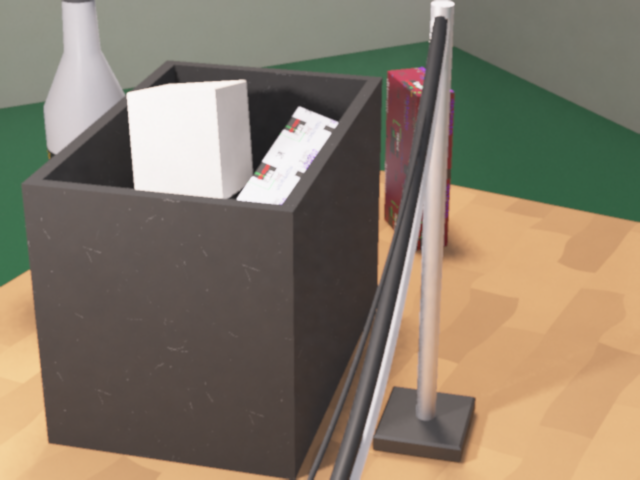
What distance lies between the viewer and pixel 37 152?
407.4 centimetres

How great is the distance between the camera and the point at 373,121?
3.747 feet

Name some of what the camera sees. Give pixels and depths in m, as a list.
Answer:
- box [191,138]: 0.998 m

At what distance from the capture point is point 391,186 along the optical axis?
138.2cm

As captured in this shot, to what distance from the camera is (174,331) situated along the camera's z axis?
96.2 centimetres

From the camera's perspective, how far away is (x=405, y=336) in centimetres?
119.0

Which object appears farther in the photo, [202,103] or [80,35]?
[80,35]

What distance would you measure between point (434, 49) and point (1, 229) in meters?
2.828

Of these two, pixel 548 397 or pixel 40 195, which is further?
pixel 548 397

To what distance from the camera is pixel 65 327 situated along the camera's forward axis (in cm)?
98.4

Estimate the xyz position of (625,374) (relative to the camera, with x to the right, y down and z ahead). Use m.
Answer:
(0.261, 0.115, 1.131)

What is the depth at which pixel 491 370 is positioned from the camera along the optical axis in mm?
1136

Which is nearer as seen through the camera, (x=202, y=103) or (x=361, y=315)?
(x=202, y=103)

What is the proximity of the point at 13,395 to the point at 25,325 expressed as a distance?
12.1 cm

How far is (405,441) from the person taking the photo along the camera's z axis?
1014 mm

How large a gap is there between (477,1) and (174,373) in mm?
4093

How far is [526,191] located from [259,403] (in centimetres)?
291.4

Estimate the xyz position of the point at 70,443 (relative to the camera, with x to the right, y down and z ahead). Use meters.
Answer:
(-0.194, 0.158, 1.029)
